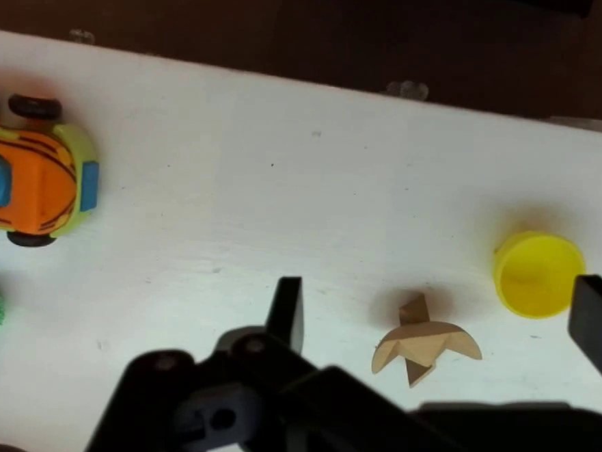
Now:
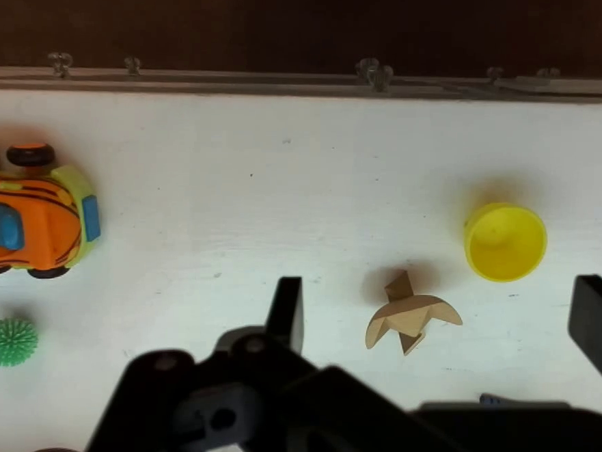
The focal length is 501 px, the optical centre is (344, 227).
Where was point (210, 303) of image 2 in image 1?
[204, 301]
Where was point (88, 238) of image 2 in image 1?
[82, 208]
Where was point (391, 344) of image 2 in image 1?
[398, 374]
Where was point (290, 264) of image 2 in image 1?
[299, 269]
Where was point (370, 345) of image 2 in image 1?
[376, 370]
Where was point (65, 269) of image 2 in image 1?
[50, 238]
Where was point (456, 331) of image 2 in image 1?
[469, 369]
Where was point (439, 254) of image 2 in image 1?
[464, 281]
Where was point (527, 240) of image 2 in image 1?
[564, 276]
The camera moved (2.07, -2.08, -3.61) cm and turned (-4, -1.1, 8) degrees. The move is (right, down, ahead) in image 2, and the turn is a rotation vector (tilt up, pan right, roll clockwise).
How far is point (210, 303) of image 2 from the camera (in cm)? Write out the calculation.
Same point in image 1: (204, 301)
Lens distortion: small
Without the rotation = (204, 301) rotated by (4, 1.1, -8) degrees = (225, 283)
Parallax in y = 283 - 303 = -20 px
Pixels from centre = 283 - 227 = 56 px
Depth = (focal length · move down - pixels from centre · move ahead) / parallax = (501 · (-2.08) - 56 · (-3.61)) / (-20) = (-1042.08 - (-202.16)) / (-20) = -839.92 / (-20) = 42.0 cm
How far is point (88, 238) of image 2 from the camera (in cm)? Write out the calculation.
Same point in image 1: (82, 208)
Lens distortion: small
Without the rotation = (82, 208) rotated by (4, 1.1, -8) degrees = (91, 209)
Parallax in y = 209 - 238 = -29 px
Pixels from centre = 209 - 227 = -18 px
Depth = (focal length · move down - pixels from centre · move ahead) / parallax = (501 · (-2.08) - (-18) · (-3.61)) / (-29) = (-1042.08 - 64.98) / (-29) = -1107.06 / (-29) = 38.2 cm
